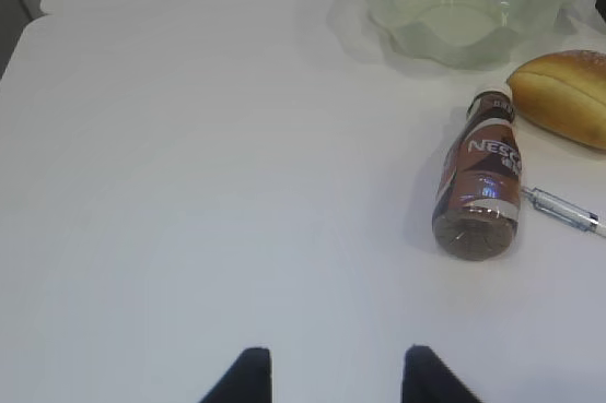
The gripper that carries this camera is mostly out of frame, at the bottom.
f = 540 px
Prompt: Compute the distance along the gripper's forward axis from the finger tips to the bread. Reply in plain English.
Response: The fingertips would draw level with the bread after a forward move of 342 mm.

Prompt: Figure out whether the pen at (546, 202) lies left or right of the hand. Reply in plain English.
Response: From the hand's current position, the pen at (546, 202) is to the right.

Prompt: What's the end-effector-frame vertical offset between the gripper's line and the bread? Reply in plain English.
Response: To line the gripper up with the bread in its own frame, it must move 30 mm up.

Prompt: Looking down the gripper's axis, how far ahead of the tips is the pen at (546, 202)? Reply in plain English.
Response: The forward offset of the pen at (546, 202) from the gripper's fingertips along the gripper's axis is 302 mm.

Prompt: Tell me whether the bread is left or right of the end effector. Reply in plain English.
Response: In this image, the bread sits on the gripper's right.

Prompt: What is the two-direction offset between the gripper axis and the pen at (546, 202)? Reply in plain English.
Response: The sideways and vertical offset from the gripper's axis to the pen at (546, 202) is 166 mm right and 48 mm down.

